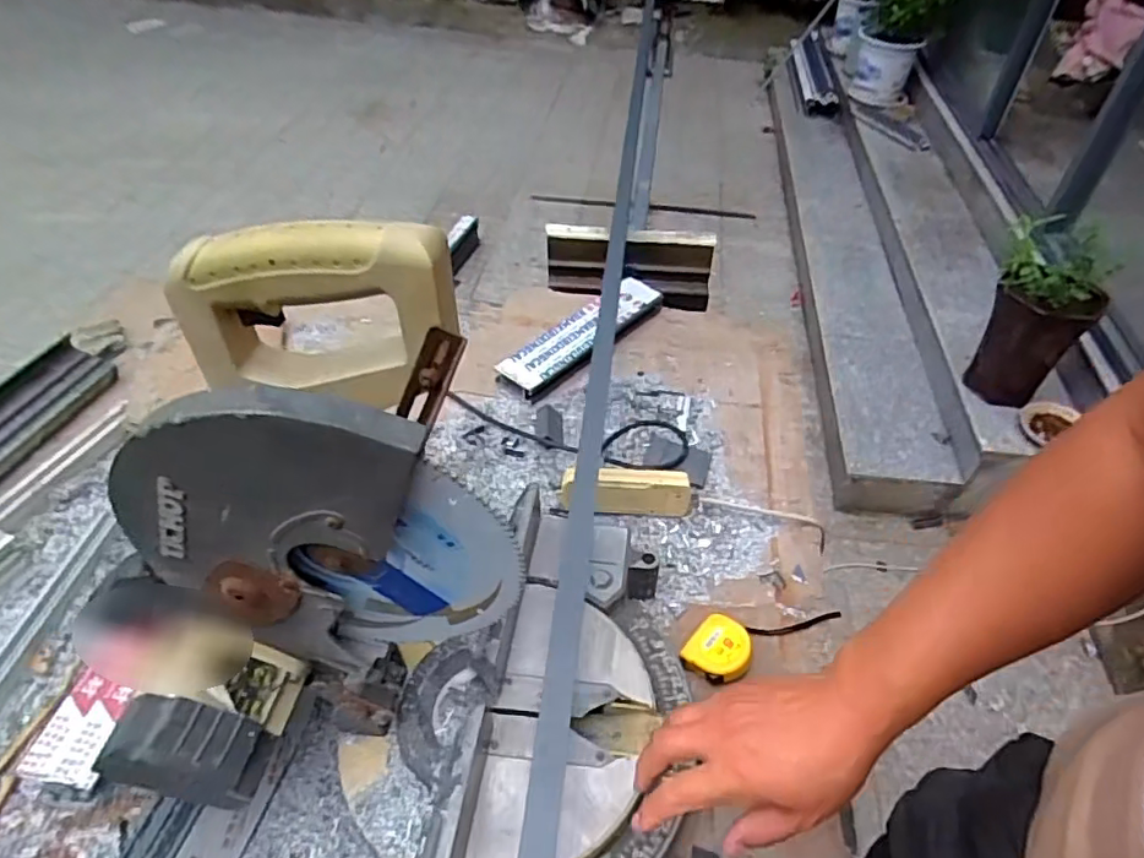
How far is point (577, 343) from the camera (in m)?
1.10
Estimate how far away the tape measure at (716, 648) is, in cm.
76.4
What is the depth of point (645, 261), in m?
1.23
